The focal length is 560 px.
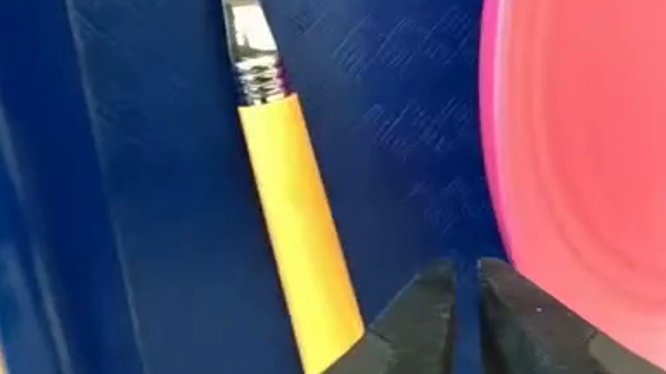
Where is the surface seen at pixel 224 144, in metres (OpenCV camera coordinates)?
(-0.024, -0.010, 0.134)

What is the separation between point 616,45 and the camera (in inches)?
6.03

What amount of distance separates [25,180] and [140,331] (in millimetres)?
43

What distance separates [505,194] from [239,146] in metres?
0.062

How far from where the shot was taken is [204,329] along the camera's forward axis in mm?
143

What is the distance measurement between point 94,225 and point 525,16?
0.103 meters

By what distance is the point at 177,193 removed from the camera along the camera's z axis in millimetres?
134

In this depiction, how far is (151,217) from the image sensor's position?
0.133m

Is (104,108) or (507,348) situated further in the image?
(104,108)

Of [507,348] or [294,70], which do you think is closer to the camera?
[507,348]

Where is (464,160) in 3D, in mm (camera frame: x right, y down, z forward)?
(38, -8, 157)

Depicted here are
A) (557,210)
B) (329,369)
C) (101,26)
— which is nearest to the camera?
(329,369)

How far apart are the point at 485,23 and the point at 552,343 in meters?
0.068

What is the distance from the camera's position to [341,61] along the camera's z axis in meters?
0.140

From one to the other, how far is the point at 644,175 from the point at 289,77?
0.121 meters

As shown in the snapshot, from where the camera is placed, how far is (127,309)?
0.443 ft

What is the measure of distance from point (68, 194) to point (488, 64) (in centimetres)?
9.0

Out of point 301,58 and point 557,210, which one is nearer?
point 301,58

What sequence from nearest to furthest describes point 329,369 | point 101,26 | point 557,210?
1. point 329,369
2. point 101,26
3. point 557,210

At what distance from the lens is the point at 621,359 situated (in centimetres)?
6.2

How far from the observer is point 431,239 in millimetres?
160

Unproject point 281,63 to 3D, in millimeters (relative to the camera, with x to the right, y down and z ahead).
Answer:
(-11, -28, 130)

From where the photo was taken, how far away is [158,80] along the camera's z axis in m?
0.127
